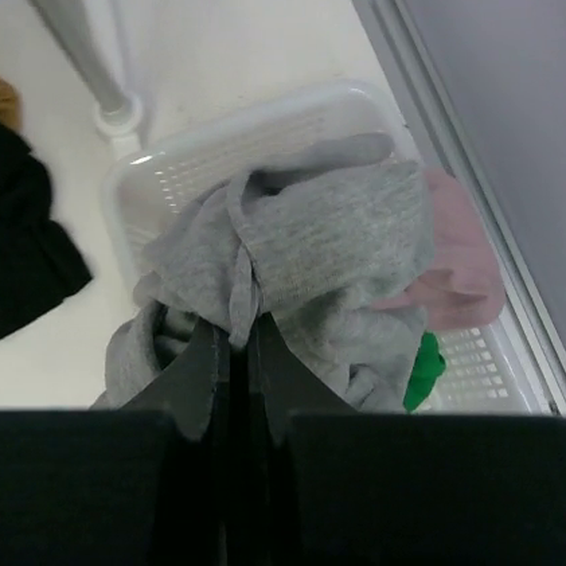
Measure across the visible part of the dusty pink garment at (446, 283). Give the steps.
Real size ≈ 10.7 cm
Endpoints: (429, 329), (475, 210)
Size in pixels = √((475 - 429)² + (329 - 210)²) = 128 px
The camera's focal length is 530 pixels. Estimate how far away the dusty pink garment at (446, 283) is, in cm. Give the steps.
Distance from the camera = focal length · real size / size in pixels = 530 · 10.7 / 128 = 44.3 cm
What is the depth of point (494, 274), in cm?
42.4
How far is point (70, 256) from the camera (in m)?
0.528
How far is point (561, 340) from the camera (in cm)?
54.6
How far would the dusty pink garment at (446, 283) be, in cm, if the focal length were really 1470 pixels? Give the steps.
Distance from the camera = focal length · real size / size in pixels = 1470 · 10.7 / 128 = 122.9 cm
